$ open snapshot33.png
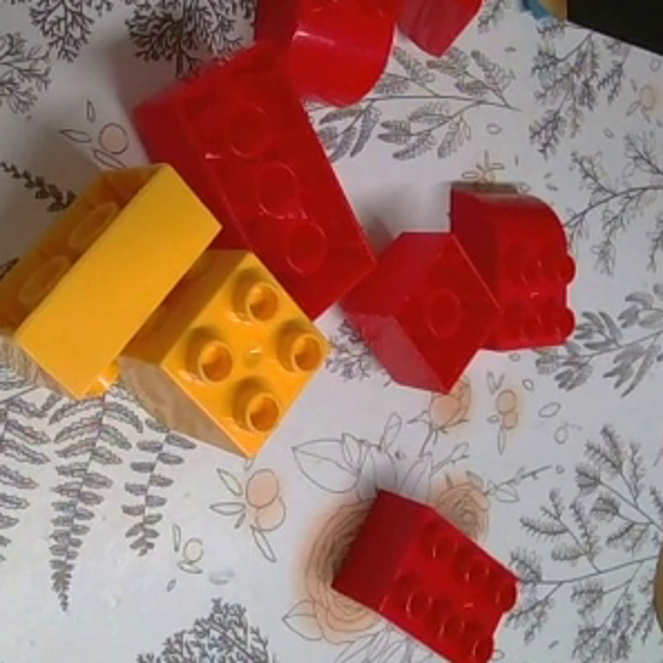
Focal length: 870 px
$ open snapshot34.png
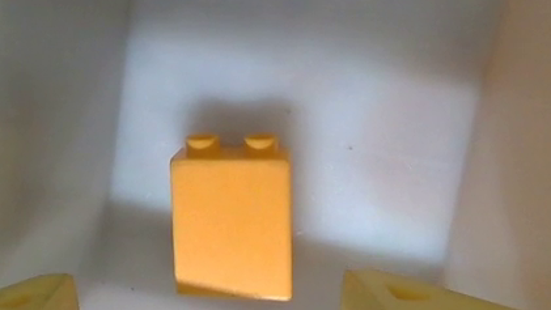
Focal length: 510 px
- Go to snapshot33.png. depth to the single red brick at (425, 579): 23.6 centimetres
